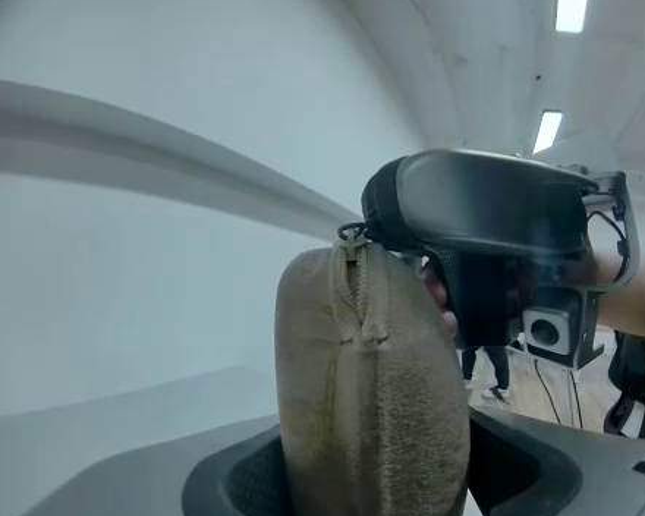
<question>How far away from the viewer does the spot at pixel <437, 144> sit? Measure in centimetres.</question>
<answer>306.0 centimetres.</answer>
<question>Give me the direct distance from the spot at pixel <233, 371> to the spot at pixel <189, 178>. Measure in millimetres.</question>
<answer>726 millimetres.</answer>
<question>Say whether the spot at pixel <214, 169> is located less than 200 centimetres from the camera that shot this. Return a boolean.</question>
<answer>True</answer>
